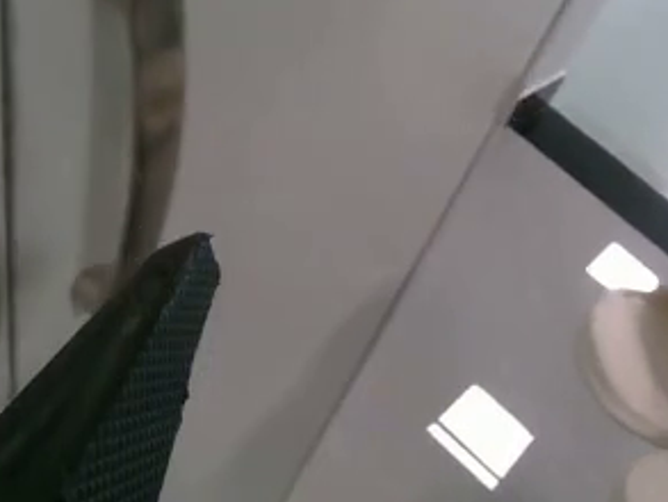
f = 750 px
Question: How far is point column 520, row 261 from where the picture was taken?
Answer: 53.3 inches

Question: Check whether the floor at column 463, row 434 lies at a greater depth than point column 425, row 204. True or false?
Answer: true

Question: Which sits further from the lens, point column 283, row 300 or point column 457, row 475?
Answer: point column 457, row 475

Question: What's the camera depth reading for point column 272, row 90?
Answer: 9.2 inches

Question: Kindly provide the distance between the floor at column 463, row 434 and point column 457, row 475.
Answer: 2.8 inches

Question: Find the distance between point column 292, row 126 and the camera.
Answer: 10.1 inches

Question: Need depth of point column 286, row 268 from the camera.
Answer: 12.7 inches

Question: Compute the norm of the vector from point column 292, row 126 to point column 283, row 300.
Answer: 4.2 inches

